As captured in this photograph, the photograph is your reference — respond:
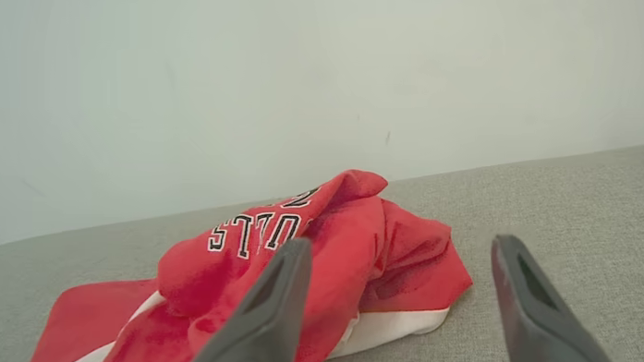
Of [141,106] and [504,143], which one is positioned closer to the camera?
[504,143]

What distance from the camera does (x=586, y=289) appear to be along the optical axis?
22.4 cm

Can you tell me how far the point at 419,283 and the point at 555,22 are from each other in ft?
1.37

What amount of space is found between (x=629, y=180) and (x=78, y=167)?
0.75 metres

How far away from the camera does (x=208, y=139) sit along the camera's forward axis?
0.69m

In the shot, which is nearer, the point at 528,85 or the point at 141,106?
the point at 528,85

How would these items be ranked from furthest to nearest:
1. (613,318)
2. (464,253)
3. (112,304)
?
(464,253)
(112,304)
(613,318)

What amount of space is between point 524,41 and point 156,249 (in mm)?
456

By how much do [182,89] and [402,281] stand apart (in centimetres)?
51.3

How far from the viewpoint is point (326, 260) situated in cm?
20.1

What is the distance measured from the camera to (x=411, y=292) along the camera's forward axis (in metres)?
0.24

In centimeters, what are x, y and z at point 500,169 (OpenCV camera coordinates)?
(17.1, -1.4, 41.9)

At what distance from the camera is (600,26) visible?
49.1 centimetres

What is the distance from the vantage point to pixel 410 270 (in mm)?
248

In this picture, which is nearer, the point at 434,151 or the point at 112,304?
the point at 112,304

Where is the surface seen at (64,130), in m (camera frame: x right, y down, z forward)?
(-0.366, -0.069, 0.751)

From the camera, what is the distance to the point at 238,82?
64.5 cm

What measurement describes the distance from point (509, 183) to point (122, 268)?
34.2 centimetres

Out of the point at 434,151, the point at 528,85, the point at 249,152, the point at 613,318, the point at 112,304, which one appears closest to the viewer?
the point at 613,318

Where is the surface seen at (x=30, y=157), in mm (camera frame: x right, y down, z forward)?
(-435, -31, 788)

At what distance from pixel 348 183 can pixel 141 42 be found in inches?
19.64

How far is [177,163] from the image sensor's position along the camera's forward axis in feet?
2.36

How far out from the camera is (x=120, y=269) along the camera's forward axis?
422mm
